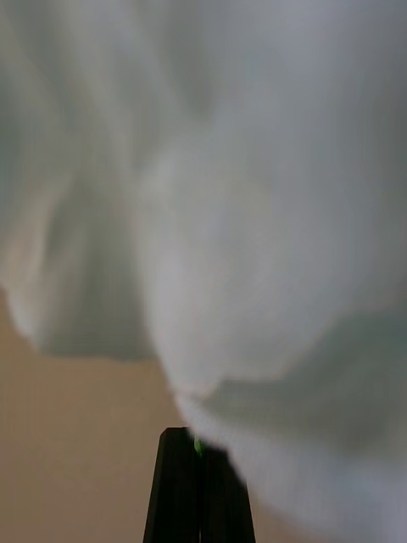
Is the pale blue flower at (211, 211) farther from the camera than point (44, 489), or is it the other way around?
[A] the pale blue flower at (211, 211)
[B] point (44, 489)
Answer: [B]
Is point (97, 457) farther from the camera than point (213, 185), or is it the other way around?
[A] point (97, 457)
[B] point (213, 185)
Answer: [A]
Is point (122, 285) farther from the camera than point (337, 241), or is it the other way around?
[A] point (122, 285)
[B] point (337, 241)
Answer: [A]
